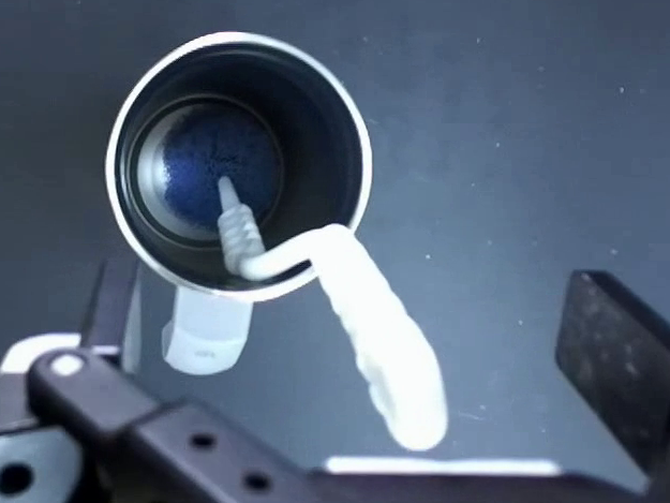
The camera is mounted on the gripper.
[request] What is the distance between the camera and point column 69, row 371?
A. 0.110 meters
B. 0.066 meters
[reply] A
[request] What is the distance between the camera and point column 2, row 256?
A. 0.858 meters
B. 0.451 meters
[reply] B
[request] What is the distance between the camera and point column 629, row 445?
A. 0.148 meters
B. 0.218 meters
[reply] A
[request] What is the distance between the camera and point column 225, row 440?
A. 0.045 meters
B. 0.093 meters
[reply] B
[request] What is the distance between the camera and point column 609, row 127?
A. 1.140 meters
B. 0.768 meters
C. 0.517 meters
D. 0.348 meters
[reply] C
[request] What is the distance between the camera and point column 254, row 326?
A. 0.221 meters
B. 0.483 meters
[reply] B
